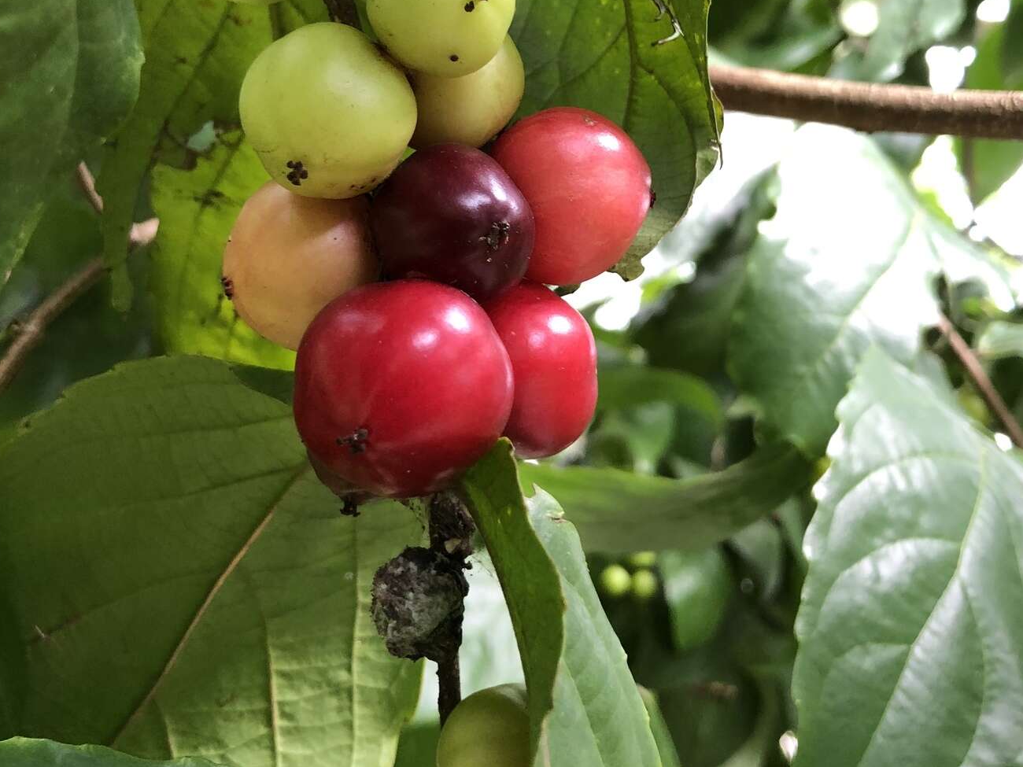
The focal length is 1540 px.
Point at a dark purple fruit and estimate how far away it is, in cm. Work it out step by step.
Pixel: (452, 223)
Opposite edges: (378, 190), (528, 255)
Size in the image = √((528 − 378)² + (255 − 190)²) = 163 px
Real size ≈ 1.7 cm
Distance from the camera = focal length × real size ÷ size in the image = 1540 × 1.7 ÷ 163 = 16.1 cm
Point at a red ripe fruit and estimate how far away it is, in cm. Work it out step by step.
Pixel: (400, 389)
Opposite edges: (312, 462), (486, 315)
Size in the image = √((486 − 312)² + (462 − 315)²) = 228 px
Real size ≈ 2.3 cm
Distance from the camera = focal length × real size ÷ size in the image = 1540 × 2.3 ÷ 228 = 15.5 cm
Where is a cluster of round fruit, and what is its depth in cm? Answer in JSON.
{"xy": [393, 80], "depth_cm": 16.5}
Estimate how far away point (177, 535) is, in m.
0.205
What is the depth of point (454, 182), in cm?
16.3
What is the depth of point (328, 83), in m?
0.160
